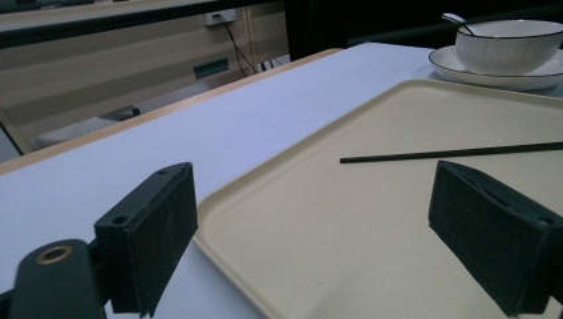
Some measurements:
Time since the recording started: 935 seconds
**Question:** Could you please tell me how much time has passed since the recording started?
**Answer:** 935 seconds

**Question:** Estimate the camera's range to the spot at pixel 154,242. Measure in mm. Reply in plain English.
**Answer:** I'd estimate 71 millimeters.

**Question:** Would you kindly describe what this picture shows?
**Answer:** A gripper with two dark jaws is held over a beige tray with a thin dark stick on it, on a white table with a white bowl and saucer at the back.

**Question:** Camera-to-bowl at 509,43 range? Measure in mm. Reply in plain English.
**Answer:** I'd say 331 millimeters.

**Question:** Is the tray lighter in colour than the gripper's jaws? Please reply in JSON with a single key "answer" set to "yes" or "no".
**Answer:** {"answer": "yes"}

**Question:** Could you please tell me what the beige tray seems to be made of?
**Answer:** The tray seems to be made of plastic.

